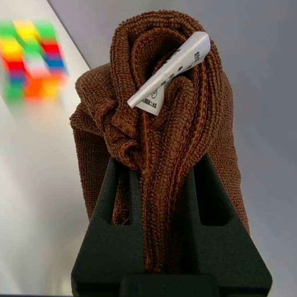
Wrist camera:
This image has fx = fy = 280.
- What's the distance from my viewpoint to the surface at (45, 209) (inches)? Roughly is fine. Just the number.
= 11
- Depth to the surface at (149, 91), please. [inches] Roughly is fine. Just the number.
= 4
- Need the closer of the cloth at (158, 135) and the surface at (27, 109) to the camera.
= cloth at (158, 135)
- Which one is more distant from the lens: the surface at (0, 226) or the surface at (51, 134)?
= surface at (51, 134)
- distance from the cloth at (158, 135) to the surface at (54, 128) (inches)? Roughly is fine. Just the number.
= 10
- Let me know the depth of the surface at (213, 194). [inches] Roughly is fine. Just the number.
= 4
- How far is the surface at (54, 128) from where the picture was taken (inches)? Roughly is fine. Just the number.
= 13
